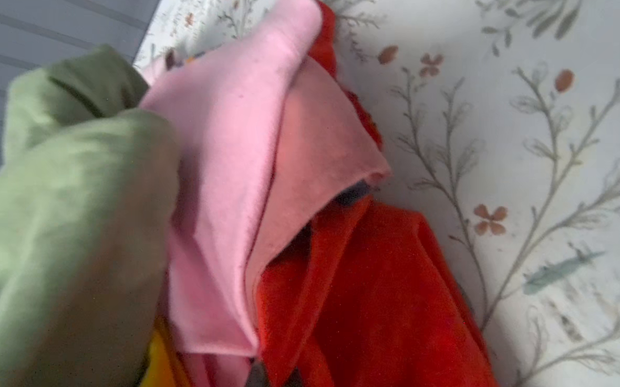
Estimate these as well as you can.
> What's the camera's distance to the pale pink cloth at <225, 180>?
138 millimetres
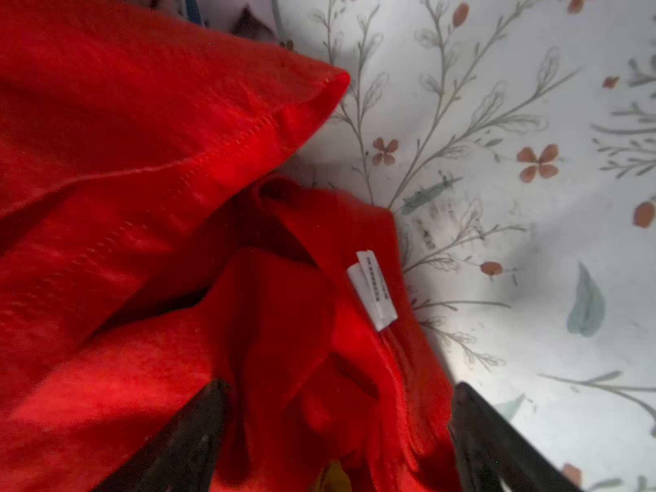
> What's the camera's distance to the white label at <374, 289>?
107 millimetres
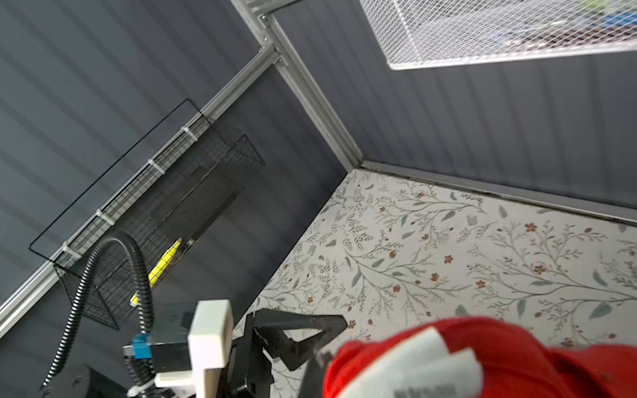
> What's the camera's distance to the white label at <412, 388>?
71 millimetres
